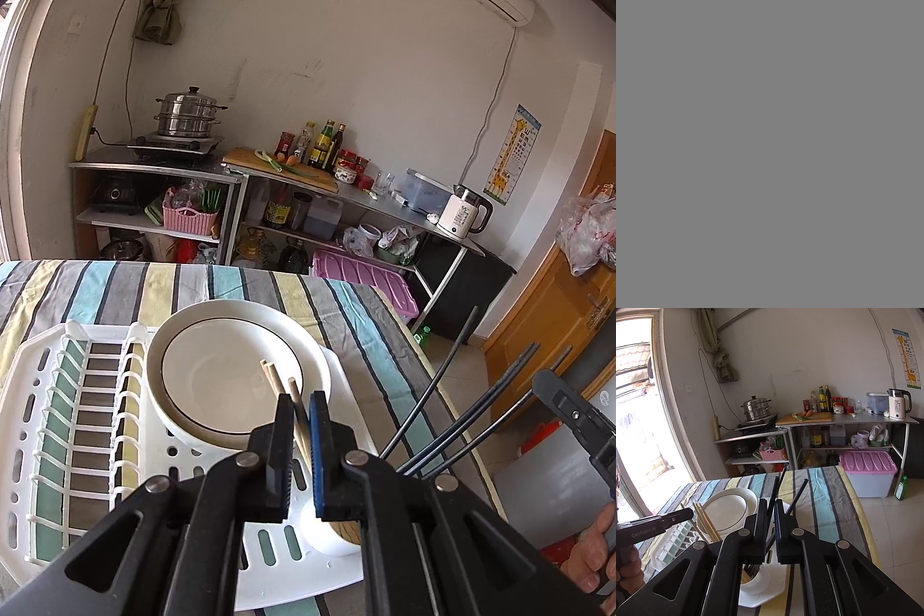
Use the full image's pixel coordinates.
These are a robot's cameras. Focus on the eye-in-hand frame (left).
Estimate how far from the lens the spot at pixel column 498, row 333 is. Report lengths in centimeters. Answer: Somewhere near 183.2cm.
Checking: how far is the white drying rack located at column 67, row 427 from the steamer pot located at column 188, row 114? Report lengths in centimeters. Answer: Best guess: 114.1cm.
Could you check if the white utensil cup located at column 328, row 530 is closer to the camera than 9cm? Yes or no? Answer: no
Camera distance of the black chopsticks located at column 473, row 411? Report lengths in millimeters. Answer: Maybe 171mm.
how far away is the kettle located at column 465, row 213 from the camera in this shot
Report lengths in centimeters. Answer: Approximately 108.8cm.
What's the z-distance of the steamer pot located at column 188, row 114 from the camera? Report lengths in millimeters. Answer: Close to 883mm.
